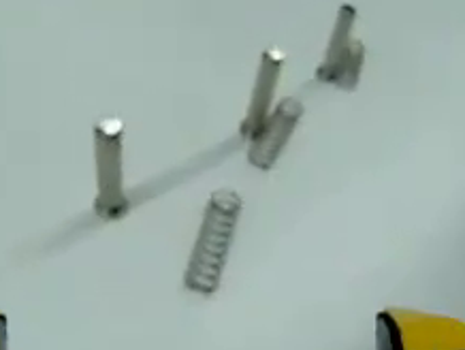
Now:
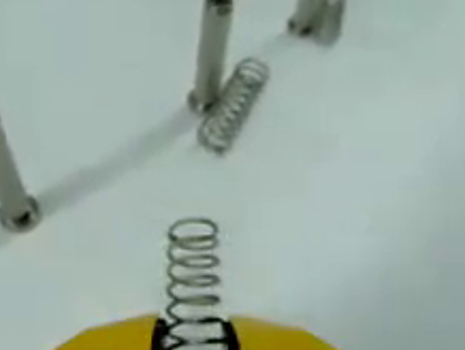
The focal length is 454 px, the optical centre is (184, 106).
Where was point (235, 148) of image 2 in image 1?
[277, 166]
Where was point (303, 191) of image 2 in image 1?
[327, 202]
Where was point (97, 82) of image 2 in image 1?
[166, 109]
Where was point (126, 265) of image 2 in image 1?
[195, 249]
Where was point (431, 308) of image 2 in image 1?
[422, 295]
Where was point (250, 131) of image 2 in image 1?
[288, 154]
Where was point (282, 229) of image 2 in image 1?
[311, 229]
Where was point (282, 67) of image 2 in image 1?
[313, 105]
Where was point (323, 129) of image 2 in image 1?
[343, 156]
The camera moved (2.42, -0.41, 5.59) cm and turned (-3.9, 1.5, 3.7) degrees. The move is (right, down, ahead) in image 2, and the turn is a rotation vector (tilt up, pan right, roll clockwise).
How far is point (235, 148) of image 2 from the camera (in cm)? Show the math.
In image 1: (277, 166)
Lens distortion: small
With the camera's turn undone = (277, 166) rotated by (3.9, -1.5, -3.7) degrees = (267, 129)
Parallax in x = 267 - 235 = 32 px
Pixels from centre = 267 - 184 = 83 px
Depth = (focal length * move right - pixels from centre * move ahead) / parallax = (454 * 2.42 - 83 * 5.59) / 32 = (1098.68 - 463.97) / 32 = 634.71 / 32 = 19.8 cm
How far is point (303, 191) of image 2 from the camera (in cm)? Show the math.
In image 1: (327, 202)
Lens distortion: too large to triangulate
Depth by eye: about 18.3 cm
